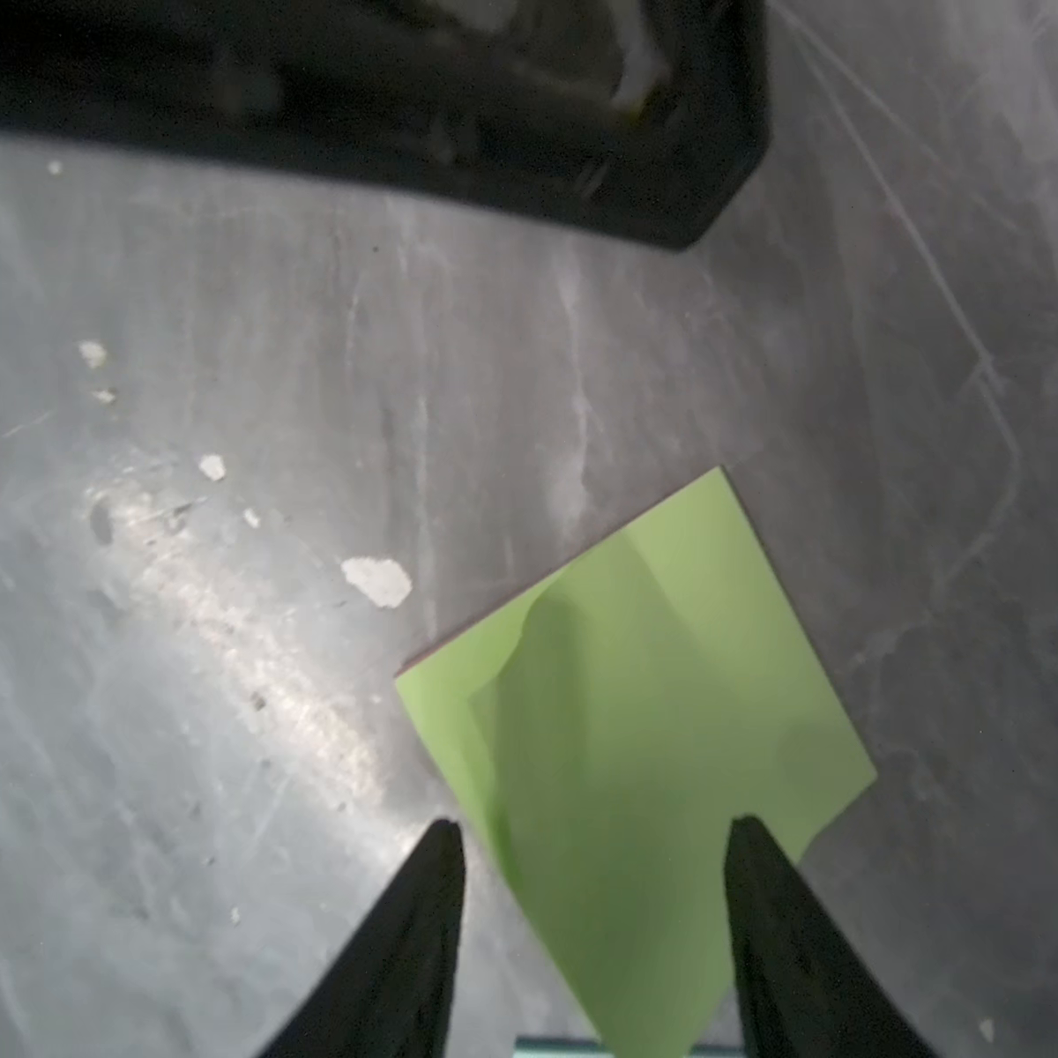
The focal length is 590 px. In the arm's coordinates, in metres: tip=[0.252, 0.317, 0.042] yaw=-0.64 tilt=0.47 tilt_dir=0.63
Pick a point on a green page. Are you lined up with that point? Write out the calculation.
Green page: pixel (631, 711)
Where the gripper would land: (561, 773)
Offset right in the picture ≈ 0.015 m
Offset up in the picture ≈ 0.012 m
Picture right, in the arm's axes = (cos(yaw), sin(yaw)) = (cos(-0.64), sin(-0.64)) = (0.802, -0.597)
Picture up, in the arm's axes = (-sin(yaw), cos(yaw)) = (0.597, 0.802)
Move = offset right · picture right + offset up · picture up = 0.015 · (0.802, -0.597) + 0.012 · (0.597, 0.802) = (0.019, 0.001) m
New position = tip + move = (0.252, 0.317) + (0.019, 0.001) = (0.271, 0.318) m
Distance to move = √(0.019² + 0.001²) = 0.019 m
Lined up (within 0.02 m)? 0.019 < 0.02, so yes
